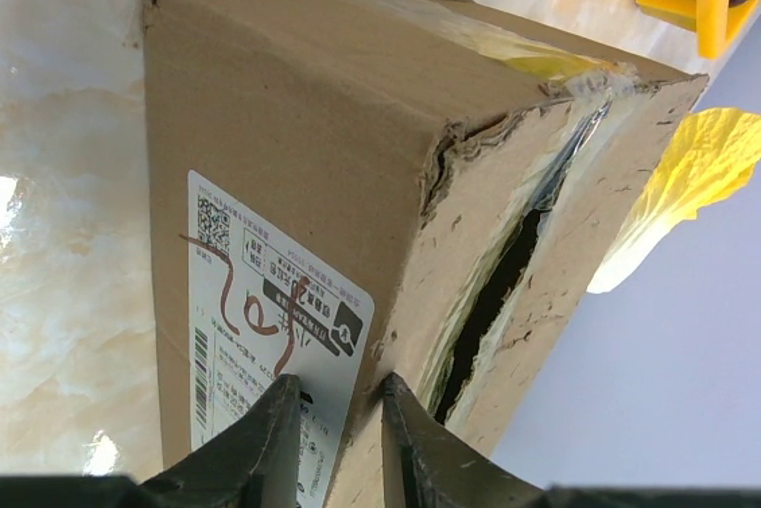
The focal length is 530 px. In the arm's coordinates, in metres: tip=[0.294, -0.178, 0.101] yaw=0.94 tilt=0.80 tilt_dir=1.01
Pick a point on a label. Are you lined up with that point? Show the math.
Label: at (253, 334)
Where the gripper would land if lowered vertically: (340, 386)
Error right in the image ≈ -0.007 m
Error up in the image ≈ 0.006 m
Image right, in the arm's axes = (cos(yaw), sin(yaw)) = (cos(0.94), sin(0.94)) = (0.590, 0.808)
Image up, in the arm's axes = (-sin(yaw), cos(yaw)) = (-0.808, 0.590)
Move = error right * image right + error up * image up = -0.007 * (0.590, 0.808) + 0.006 * (-0.808, 0.590) = (-0.009, -0.002) m
Target = tip + move = (0.294, -0.178) + (-0.009, -0.002) = (0.285, -0.180) m
Distance to move = sqrt((-0.009)^2 + (-0.002)^2) = 0.009 m
Lined up (within 0.02 m)? 0.009 < 0.02, so yes
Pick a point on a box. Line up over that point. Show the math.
Box: at (358, 152)
Where the gripper would land if lowered vertically: (340, 386)
Error right in the image ≈ 0.008 m
Error up in the image ≈ 0.069 m
Image right, in the arm's axes = (cos(yaw), sin(yaw)) = (cos(0.94), sin(0.94)) = (0.590, 0.808)
Image up, in the arm's axes = (-sin(yaw), cos(yaw)) = (-0.808, 0.590)
Move = error right * image right + error up * image up = 0.008 * (0.590, 0.808) + 0.069 * (-0.808, 0.590) = (-0.051, 0.047) m
Target = tip + move = (0.294, -0.178) + (-0.051, 0.047) = (0.243, -0.131) m
Distance to move = sqrt((-0.051)^2 + 0.047^2) = 0.069 m
Lined up already (within 0.02 m)? 0.069 >= 0.02, so no
